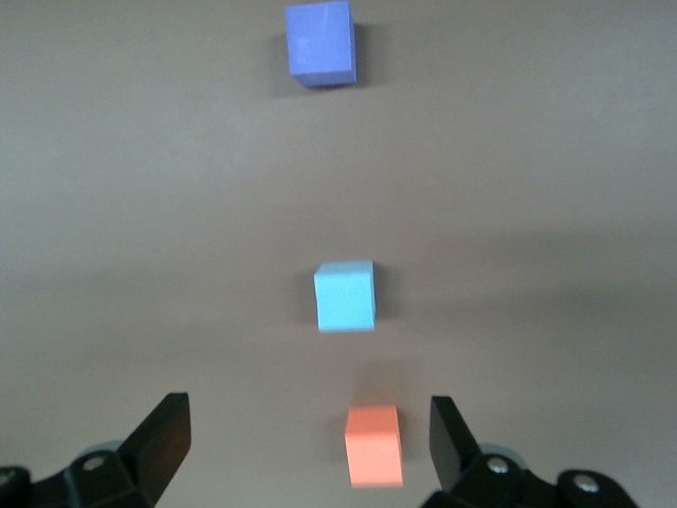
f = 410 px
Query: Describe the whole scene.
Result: Three plain blocks sit spaced apart on a smooth grey-brown surface: a deep blue one at the top, a light blue one in the middle and an orange one near the bottom. The two black fingers of an open gripper reach in from the lower corners, on either side of the orange block.
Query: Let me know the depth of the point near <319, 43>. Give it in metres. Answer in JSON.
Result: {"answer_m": 0.379}
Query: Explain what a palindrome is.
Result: A palindrome is a word or phrase that reads the same forwards and backwards, such as "level".
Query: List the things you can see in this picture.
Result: A dark blue block, a light blue block, an orange block and two black gripper fingers are in view.
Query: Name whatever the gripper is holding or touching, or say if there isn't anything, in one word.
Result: Nothing
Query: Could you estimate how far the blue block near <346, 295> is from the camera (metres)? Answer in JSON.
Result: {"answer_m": 0.423}
